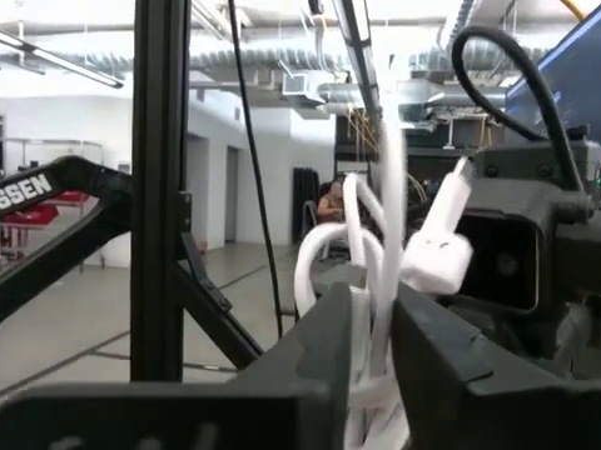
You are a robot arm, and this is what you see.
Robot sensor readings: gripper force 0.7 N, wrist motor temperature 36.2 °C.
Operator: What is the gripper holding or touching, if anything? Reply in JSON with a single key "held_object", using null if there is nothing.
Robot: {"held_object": "white cable"}
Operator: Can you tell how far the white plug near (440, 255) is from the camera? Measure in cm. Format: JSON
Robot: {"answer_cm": 12.0}
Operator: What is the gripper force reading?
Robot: The gripper force reading is 0.7 N.
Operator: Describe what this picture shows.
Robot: A dark gripper holds a bundled white cable in a large indoor workspace with black metal framing, exposed ceiling ducts and a person in the background.
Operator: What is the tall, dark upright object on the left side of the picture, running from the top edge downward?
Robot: It is a black vertical post that looks like part of a metal frame.
